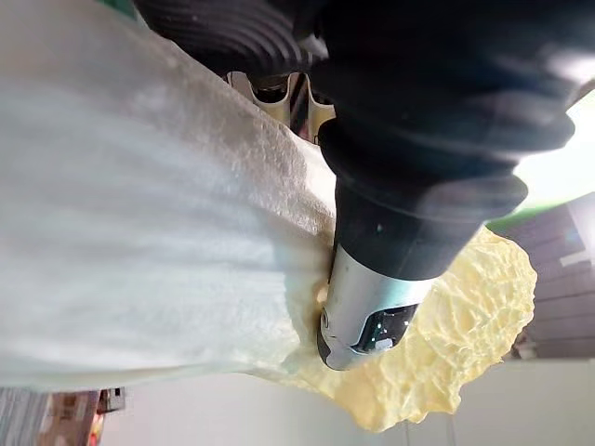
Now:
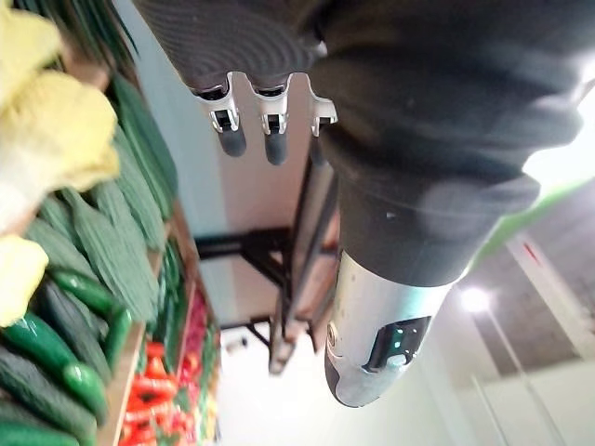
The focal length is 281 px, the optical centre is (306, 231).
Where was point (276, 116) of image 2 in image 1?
moved
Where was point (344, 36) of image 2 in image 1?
on the gripper
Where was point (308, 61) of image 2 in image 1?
on the gripper
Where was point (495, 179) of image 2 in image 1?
on the gripper
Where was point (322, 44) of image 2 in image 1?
on the gripper
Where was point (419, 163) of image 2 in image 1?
on the gripper
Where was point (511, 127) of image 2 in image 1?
on the gripper
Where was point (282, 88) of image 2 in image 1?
on the gripper
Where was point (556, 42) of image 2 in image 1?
on the gripper
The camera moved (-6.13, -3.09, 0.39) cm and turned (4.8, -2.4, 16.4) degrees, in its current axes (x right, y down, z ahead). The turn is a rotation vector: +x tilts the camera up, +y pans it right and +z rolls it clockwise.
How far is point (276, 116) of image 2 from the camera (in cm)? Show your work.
In image 1: it moved, so can't triangulate
Depth ≈ 16.9 cm
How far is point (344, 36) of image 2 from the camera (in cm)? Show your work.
In image 1: it moves with the camera, so can't triangulate
Depth ≈ 5.5 cm
